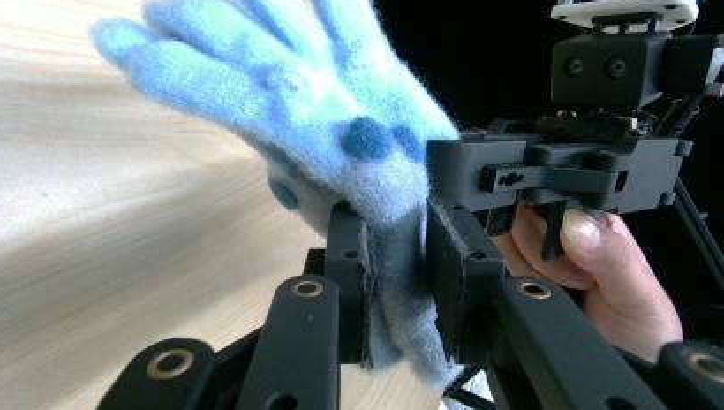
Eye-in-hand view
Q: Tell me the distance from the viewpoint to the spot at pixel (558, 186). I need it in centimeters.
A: 13.7 cm
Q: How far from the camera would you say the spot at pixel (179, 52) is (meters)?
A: 0.079 m
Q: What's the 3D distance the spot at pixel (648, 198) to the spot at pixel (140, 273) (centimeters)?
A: 21.6 cm
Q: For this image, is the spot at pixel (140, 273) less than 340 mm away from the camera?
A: yes
